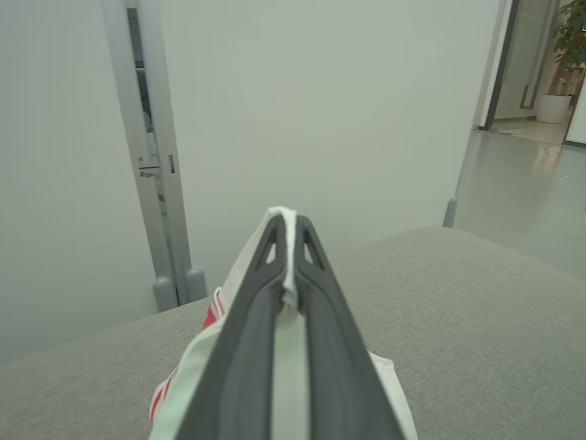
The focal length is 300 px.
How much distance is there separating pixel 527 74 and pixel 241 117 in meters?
4.690

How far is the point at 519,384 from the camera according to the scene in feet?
0.955

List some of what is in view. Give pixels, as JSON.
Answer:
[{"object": "garment", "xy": [290, 261]}]

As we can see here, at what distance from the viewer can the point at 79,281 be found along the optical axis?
0.541 m

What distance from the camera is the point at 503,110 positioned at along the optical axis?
3.758 meters

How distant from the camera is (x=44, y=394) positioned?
257mm

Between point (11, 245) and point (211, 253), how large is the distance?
358mm

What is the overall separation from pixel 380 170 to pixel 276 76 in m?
0.414

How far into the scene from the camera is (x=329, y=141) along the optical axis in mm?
725

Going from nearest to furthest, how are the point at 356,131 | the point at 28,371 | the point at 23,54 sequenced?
the point at 28,371 < the point at 23,54 < the point at 356,131

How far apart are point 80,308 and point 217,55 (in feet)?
1.817

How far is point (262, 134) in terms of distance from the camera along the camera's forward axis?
2.051 ft

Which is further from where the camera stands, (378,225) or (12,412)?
(378,225)

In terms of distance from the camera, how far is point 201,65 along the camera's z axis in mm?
513

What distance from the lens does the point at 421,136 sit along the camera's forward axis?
89.3 cm

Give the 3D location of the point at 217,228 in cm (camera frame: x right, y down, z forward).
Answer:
(-16.9, 1.8, 65.4)

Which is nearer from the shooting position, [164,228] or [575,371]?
[575,371]

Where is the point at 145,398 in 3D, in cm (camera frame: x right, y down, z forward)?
(-13.2, 15.9, 25.8)
